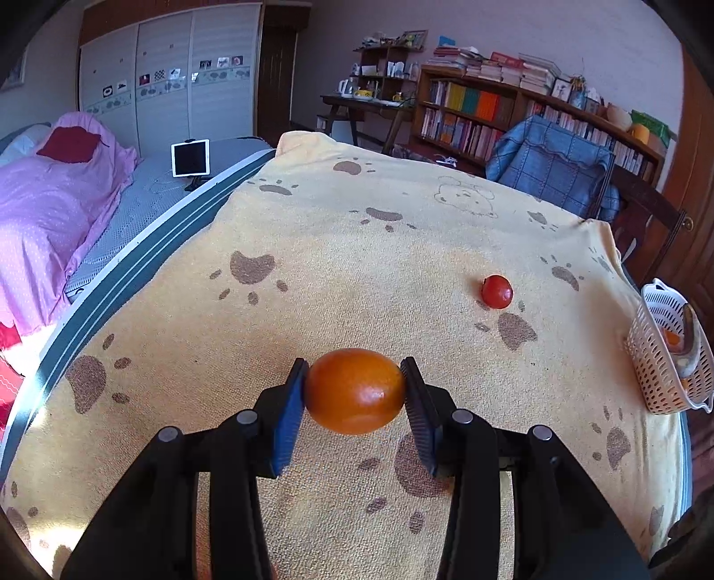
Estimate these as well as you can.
Q: Guess how far the surface at (304, 394) is from the lens. I need it in cm. Roughly is fine. Leave out the unit.
A: 10
Q: Which one's nearer, the surface at (433, 262) or the surface at (345, 171)?
A: surface at (433, 262)
Q: Is the camera closer to the surface at (167, 411) than to the surface at (431, 450)? Yes or no?
A: no
